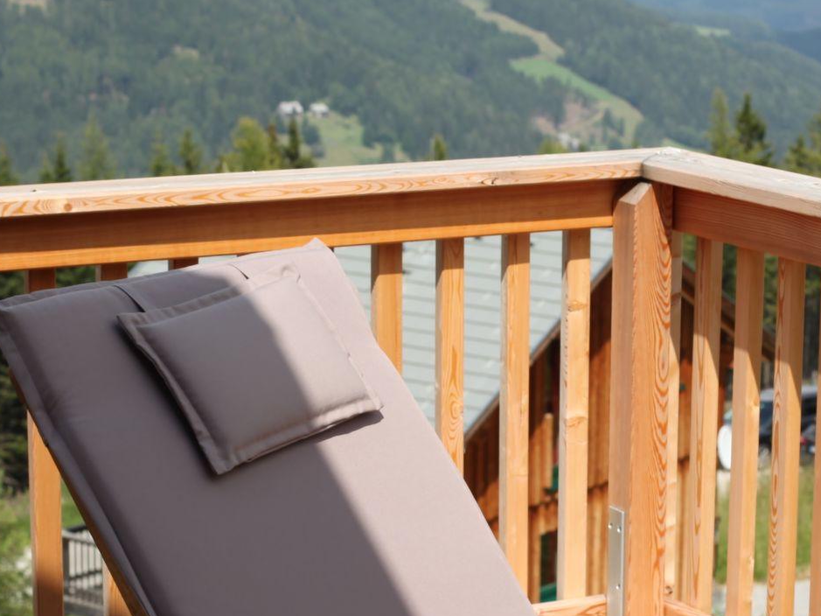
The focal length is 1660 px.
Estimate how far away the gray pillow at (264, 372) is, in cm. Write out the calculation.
Endpoints: (120, 316), (378, 412)
Physical span ~ 37.6 cm
Span in the image = sqrt((378 - 120)**2 + (412 - 316)**2) = 275 px
Distance from the camera = focal length * physical span / span in the image = 1660 * 37.6 / 275 = 227.0 cm
